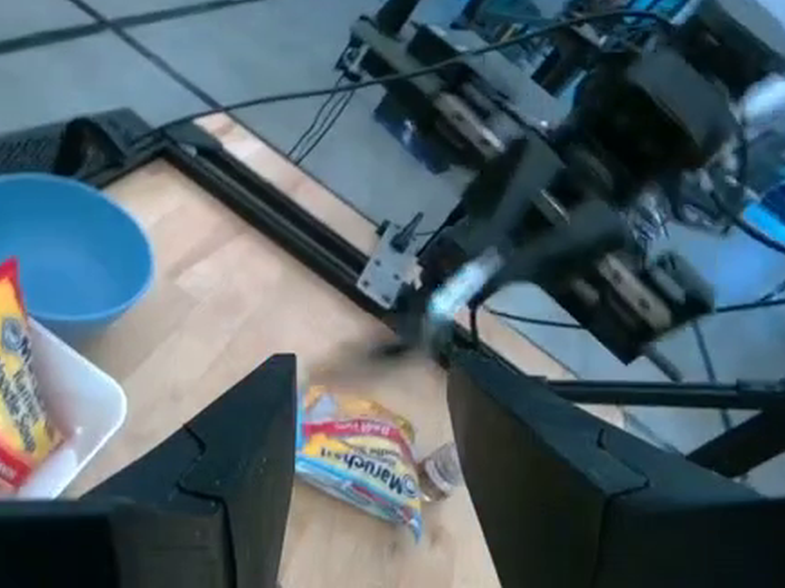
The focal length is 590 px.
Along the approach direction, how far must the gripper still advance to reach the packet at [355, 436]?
About 33.5 centimeters.
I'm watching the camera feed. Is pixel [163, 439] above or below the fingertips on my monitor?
In the photo, pixel [163, 439] is below the fingertips.
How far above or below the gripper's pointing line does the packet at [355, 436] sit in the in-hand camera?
You need 25.8 centimeters down.
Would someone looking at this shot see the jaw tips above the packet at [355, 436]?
Yes.
